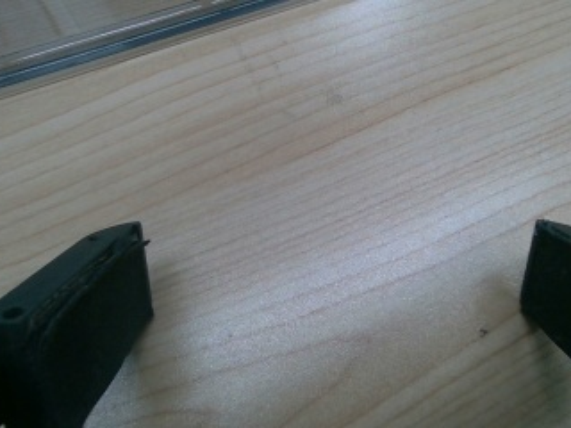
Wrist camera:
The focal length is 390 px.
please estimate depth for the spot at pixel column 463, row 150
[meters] ~0.116 m
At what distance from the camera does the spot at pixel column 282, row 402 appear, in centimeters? ~8.8 cm
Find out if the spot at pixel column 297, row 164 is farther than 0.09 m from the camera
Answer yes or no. Yes
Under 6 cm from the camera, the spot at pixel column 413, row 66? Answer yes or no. No
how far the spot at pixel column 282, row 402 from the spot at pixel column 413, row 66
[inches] ~4.4 in
